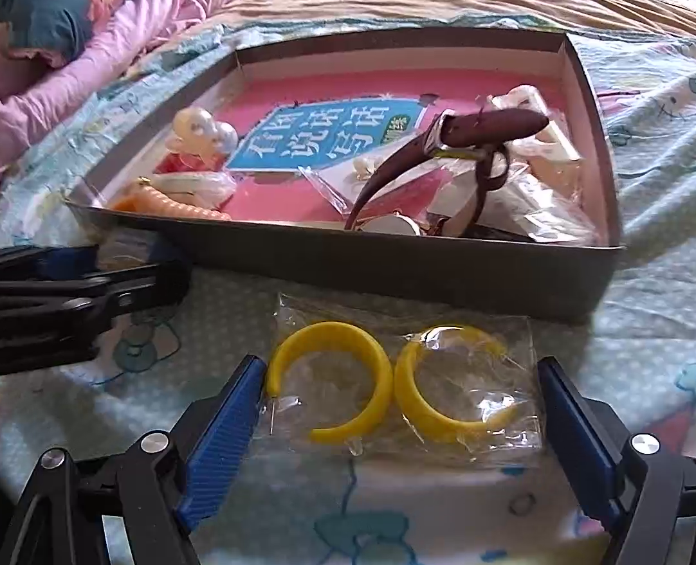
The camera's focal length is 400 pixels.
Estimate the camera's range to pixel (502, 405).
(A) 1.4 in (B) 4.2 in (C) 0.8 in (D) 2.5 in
B

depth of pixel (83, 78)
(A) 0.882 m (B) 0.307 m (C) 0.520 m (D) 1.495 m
C

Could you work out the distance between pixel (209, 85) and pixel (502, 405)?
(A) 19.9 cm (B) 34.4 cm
B

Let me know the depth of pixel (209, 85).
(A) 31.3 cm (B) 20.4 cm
A

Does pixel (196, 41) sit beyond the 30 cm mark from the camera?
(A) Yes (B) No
A

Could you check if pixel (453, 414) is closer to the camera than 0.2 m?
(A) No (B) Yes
B

